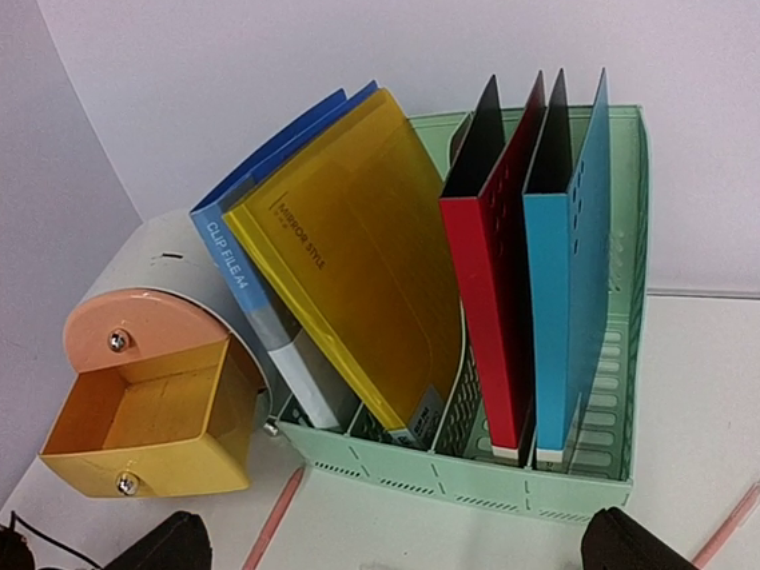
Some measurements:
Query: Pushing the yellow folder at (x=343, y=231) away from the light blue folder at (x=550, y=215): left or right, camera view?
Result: left
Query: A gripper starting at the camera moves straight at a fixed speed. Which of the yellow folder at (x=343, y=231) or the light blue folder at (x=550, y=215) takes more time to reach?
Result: the yellow folder
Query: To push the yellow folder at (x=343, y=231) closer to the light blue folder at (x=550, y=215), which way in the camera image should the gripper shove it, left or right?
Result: right
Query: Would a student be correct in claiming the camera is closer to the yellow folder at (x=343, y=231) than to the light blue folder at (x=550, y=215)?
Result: no
